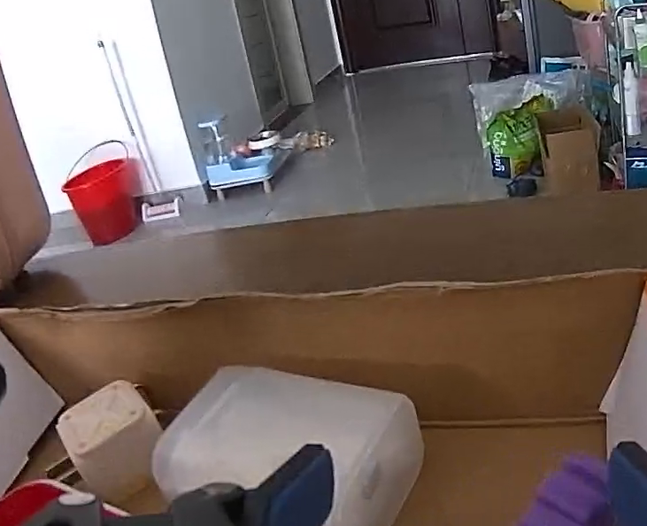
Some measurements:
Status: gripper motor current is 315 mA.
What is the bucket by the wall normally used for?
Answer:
Holding or carrying water
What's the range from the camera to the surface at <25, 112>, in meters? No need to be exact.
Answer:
3.0 m.
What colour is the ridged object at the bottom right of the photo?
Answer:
The ridged object is purple.
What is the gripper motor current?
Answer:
The gripper motor current is 315 mA.
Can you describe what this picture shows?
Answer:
An open cardboard box holding a translucent plastic container and other items is in front of a room with a shiny grey floor, a bucket, a small low table and a dark door.
